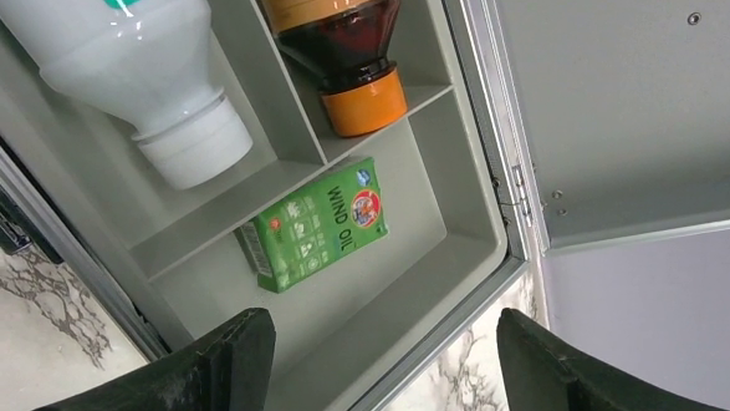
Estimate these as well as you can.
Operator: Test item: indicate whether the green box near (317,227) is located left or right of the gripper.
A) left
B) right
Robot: A
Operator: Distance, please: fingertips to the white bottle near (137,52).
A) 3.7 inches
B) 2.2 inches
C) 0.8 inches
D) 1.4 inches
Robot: A
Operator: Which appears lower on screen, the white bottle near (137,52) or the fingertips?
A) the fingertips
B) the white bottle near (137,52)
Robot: A
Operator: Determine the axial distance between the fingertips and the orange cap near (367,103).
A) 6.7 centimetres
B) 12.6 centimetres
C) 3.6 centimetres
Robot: A
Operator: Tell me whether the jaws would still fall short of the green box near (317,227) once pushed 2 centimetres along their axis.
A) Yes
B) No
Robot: A
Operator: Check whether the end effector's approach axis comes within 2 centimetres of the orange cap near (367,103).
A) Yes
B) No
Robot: B
